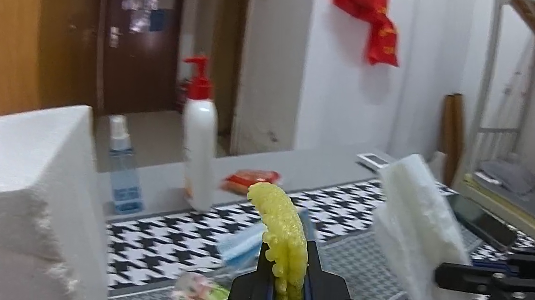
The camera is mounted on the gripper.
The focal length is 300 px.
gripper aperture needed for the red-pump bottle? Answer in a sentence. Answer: That'd be about 41 millimeters.
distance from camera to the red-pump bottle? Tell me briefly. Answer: 347 millimeters from the camera.
